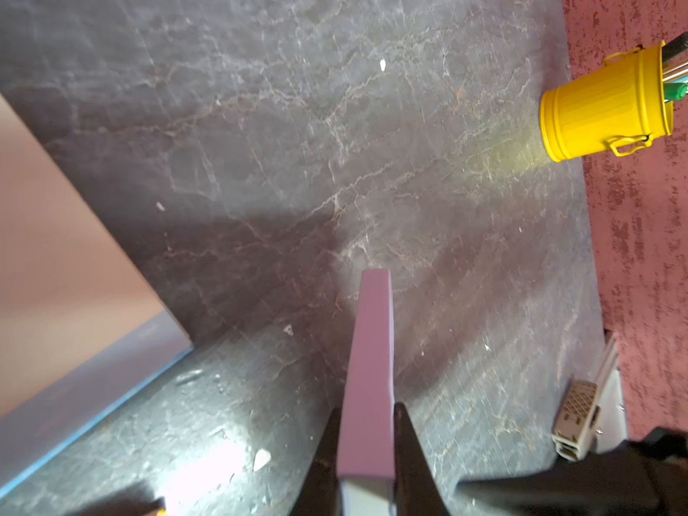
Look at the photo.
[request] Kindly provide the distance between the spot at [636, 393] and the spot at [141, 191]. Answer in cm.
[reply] 83.4 cm.
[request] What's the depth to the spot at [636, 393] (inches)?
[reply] 21.1 in.
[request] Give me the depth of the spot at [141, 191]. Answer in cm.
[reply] 12.6 cm.
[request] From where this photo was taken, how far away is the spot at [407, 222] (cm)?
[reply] 21.4 cm.
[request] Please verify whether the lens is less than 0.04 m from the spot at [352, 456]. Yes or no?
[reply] No.
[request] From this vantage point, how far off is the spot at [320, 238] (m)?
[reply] 0.172 m.
